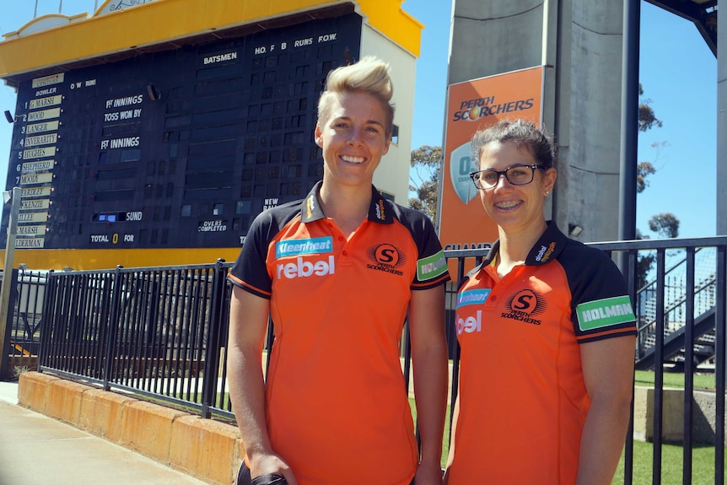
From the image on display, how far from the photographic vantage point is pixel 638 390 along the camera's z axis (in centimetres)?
564

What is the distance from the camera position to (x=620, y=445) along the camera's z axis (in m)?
1.63

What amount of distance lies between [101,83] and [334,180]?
2133 centimetres

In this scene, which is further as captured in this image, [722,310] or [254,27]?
[254,27]

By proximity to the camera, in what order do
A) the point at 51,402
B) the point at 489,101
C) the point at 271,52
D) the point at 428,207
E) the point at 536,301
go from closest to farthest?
1. the point at 536,301
2. the point at 51,402
3. the point at 489,101
4. the point at 271,52
5. the point at 428,207

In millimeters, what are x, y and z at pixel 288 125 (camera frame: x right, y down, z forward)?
(-1876, -2946, 16047)

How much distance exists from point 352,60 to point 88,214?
1015 centimetres

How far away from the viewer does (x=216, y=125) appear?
17.5 metres

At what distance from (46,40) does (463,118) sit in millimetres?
16735

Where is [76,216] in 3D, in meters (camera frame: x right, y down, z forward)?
(-8.99, -0.82, 20.00)

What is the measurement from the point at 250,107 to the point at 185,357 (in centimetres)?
1265

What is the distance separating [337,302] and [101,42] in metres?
22.0

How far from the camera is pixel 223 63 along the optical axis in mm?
18016

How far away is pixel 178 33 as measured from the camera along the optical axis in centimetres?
1892

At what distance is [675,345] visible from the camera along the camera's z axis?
9641 millimetres

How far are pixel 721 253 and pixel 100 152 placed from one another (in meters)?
20.2

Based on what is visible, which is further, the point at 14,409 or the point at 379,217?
the point at 14,409

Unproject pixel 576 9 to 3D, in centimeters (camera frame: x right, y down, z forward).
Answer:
(497, -543, 1491)

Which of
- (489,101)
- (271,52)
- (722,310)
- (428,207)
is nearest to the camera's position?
(722,310)

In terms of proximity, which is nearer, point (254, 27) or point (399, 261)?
point (399, 261)

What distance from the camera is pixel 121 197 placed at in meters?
18.9

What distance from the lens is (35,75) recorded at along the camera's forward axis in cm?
2319

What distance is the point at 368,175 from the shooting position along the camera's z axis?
204 centimetres
